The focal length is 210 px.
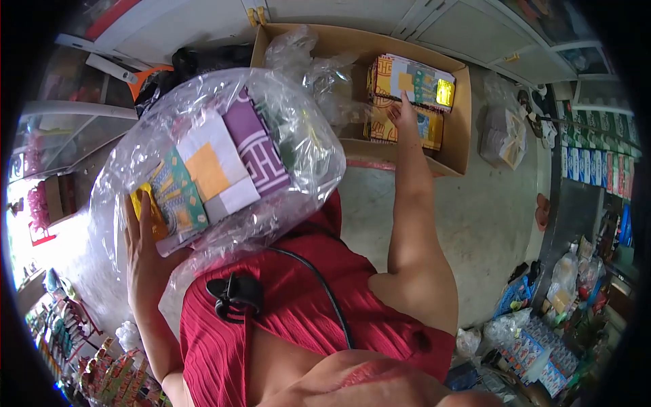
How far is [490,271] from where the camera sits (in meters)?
1.042

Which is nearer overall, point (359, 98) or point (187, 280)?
point (187, 280)

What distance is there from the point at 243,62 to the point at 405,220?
638 mm

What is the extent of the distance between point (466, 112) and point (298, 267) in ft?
2.349

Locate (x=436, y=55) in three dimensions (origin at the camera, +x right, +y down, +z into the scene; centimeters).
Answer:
(37.0, -52.7, 49.6)

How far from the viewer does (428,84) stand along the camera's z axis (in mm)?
575

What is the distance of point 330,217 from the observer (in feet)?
1.581

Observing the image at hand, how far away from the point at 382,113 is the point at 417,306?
0.643 meters

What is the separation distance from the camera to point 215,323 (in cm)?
17.4

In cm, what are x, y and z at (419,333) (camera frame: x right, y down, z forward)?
(8.0, 10.8, 14.7)

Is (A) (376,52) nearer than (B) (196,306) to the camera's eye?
No

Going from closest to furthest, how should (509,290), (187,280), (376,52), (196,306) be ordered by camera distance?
1. (196,306)
2. (187,280)
3. (376,52)
4. (509,290)

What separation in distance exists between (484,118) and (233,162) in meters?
1.160

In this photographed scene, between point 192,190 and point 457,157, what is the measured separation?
28.84 inches

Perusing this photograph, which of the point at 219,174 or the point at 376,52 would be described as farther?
the point at 376,52

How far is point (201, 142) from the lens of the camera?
217 millimetres

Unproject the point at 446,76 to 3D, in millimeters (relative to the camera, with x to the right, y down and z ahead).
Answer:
(429, -482, 553)

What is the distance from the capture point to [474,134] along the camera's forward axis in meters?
0.826

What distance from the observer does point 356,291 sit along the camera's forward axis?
0.637 feet

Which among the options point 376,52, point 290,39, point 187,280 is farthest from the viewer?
point 376,52

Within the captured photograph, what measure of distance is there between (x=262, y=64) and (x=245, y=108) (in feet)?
1.500

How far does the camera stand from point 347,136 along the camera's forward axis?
762mm

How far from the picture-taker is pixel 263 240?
25.5 centimetres
